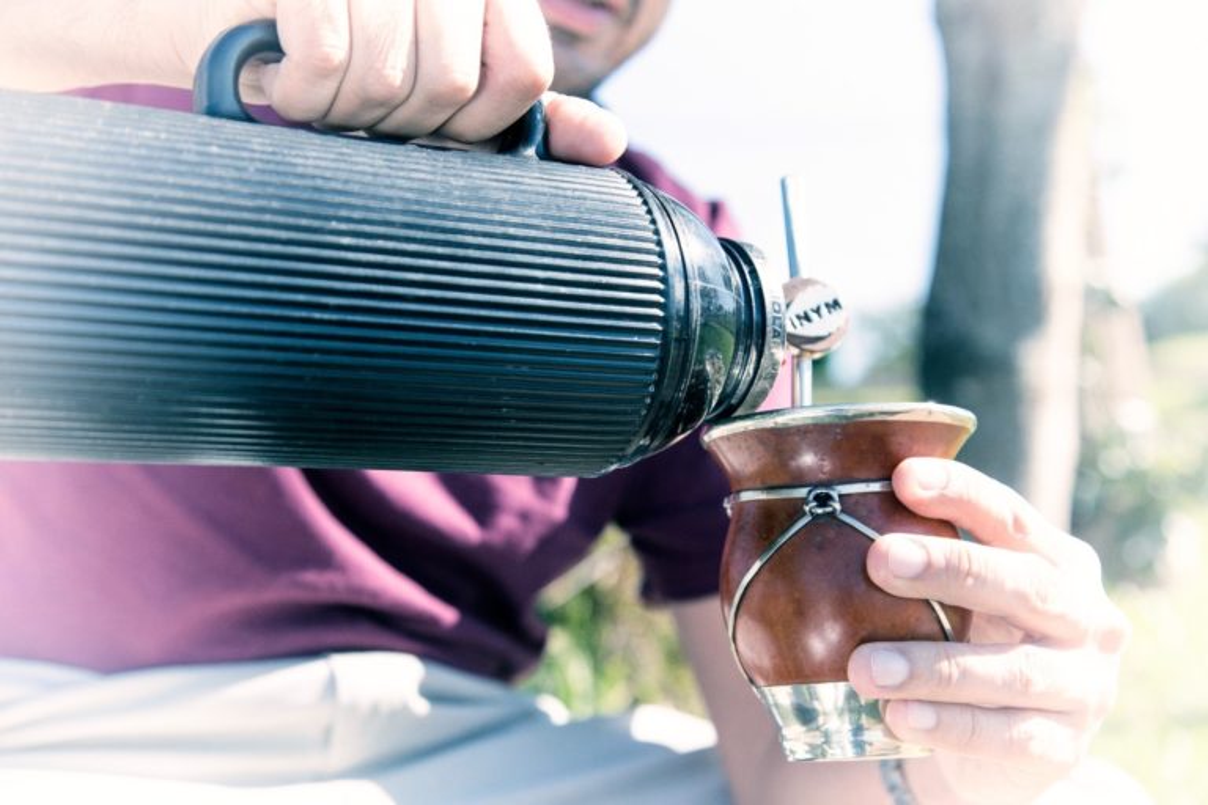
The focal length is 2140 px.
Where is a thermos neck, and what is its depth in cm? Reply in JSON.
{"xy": [711, 324], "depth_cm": 66.1}
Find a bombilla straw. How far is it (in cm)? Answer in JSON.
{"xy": [796, 274], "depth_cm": 72.5}
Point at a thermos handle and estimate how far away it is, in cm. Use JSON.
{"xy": [266, 43], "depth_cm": 64.7}
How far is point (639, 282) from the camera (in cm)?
65.6
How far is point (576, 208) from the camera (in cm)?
66.3
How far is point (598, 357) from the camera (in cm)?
65.5
